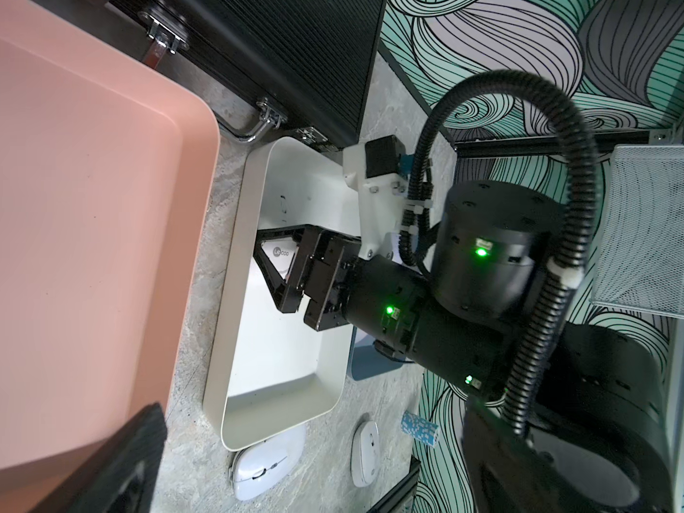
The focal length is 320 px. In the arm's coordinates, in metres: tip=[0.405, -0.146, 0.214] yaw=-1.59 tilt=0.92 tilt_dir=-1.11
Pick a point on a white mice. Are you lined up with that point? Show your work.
White mice: pixel (268, 459)
Going straight down, the gripper lands at: (93, 289)
Offset right in the image ≈ 0.146 m
Offset up in the image ≈ -0.201 m
Image right, in the arm's axes = (cos(yaw), sin(yaw)) = (cos(-1.59), sin(-1.59)) = (-0.019, -1.000)
Image up, in the arm's axes = (-sin(yaw), cos(yaw)) = (1.000, -0.019)
Move = offset right × image right + offset up × image up = 0.146 × (-0.019, -1.000) + (-0.201) × (1.000, -0.019) = (-0.204, -0.142) m
Goal = tip + move = (0.405, -0.146) + (-0.204, -0.142) = (0.201, -0.288) m
Distance to move = √((-0.204)² + (-0.142)²) = 0.249 m
Lined up (within 0.02 m)? 0.249 ≥ 0.02, so no
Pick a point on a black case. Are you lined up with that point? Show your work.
Black case: pixel (278, 1)
Going straight down, the gripper lands at: (93, 289)
Offset right in the image ≈ 0.113 m
Offset up in the image ≈ 0.199 m
Image right, in the arm's axes = (cos(yaw), sin(yaw)) = (cos(-1.59), sin(-1.59)) = (-0.019, -1.000)
Image up, in the arm's axes = (-sin(yaw), cos(yaw)) = (1.000, -0.019)
Move = offset right × image right + offset up × image up = 0.113 × (-0.019, -1.000) + 0.199 × (1.000, -0.019) = (0.197, -0.117) m
Goal = tip + move = (0.405, -0.146) + (0.197, -0.117) = (0.602, -0.263) m
Distance to move = √(0.197² + (-0.117)²) = 0.229 m
Lined up (within 0.02 m)? 0.229 ≥ 0.02, so no
